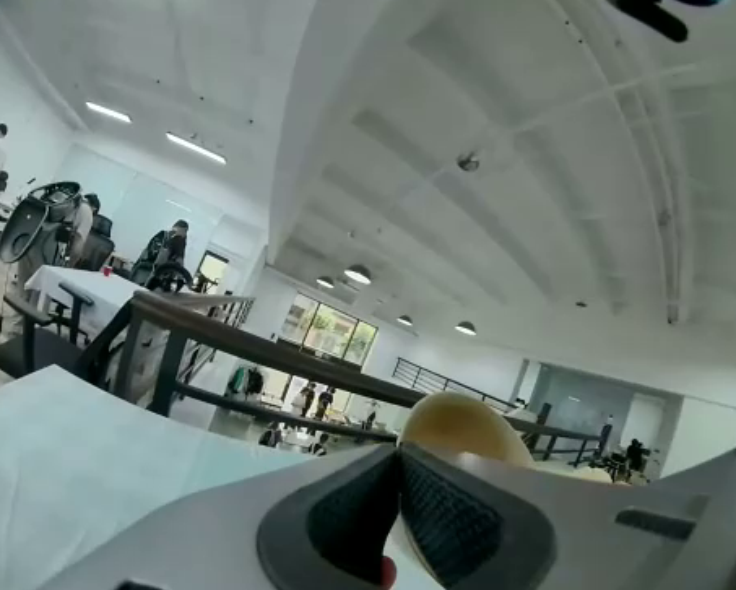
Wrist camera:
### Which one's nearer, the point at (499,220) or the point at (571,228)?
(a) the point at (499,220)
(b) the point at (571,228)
b

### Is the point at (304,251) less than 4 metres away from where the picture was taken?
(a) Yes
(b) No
b

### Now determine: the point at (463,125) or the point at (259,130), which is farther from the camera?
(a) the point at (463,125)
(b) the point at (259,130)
b

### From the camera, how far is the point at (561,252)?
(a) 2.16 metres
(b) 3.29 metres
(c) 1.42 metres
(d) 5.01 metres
b

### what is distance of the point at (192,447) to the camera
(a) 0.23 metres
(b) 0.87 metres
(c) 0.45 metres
c

